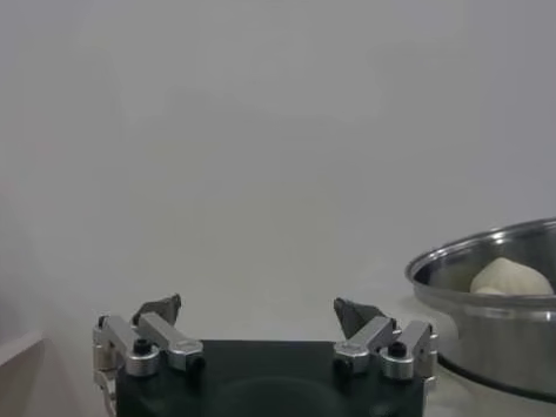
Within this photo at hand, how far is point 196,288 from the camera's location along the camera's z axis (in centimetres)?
71.3

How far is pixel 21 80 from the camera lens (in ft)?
2.267

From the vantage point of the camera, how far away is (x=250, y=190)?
707 millimetres

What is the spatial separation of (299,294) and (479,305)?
1.442 ft

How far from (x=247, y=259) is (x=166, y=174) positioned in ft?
0.712

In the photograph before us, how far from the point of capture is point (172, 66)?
0.695 meters

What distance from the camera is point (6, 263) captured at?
702mm

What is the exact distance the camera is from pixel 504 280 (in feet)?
1.435

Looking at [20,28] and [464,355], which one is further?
[20,28]

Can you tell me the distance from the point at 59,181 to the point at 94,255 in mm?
156

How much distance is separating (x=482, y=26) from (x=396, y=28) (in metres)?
0.149

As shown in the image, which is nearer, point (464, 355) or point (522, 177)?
point (464, 355)

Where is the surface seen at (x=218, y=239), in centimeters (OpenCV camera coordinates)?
(-11.2, 5.6, 71.0)

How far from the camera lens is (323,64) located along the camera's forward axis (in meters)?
0.701

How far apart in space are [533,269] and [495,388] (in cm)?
20.3

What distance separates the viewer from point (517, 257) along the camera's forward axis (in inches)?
19.26

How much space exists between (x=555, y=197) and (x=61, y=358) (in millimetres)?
959

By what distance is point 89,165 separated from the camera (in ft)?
2.293

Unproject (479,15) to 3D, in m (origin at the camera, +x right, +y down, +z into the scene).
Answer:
(0.352, -0.339, 0.709)

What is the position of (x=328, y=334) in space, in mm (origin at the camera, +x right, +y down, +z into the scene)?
(92, 232, 723)
